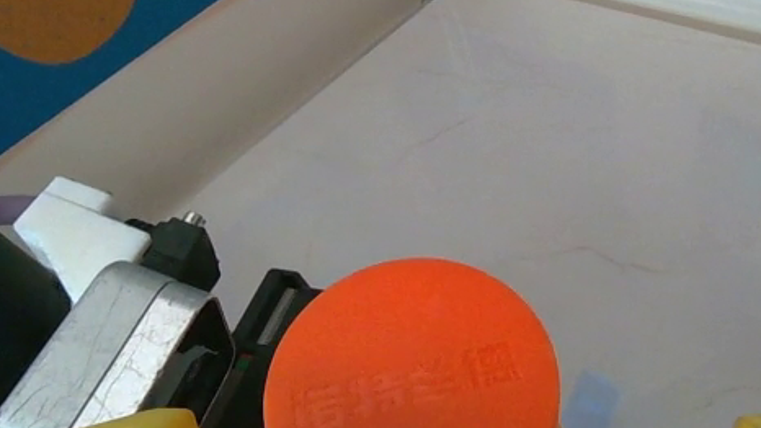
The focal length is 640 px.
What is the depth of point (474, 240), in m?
0.56
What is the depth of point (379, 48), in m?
0.81
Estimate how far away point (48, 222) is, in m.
0.14
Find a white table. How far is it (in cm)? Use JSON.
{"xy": [719, 183], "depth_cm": 53.3}
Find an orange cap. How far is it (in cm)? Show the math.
Pixel: (412, 394)
Endpoints: (265, 406), (557, 406)
Size in the image = 557 - 265 = 292 px
Actual size ≈ 4.7 cm
Distance = focal length * actual size / size in the image = 640 * 4.7 / 292 = 10.3 cm
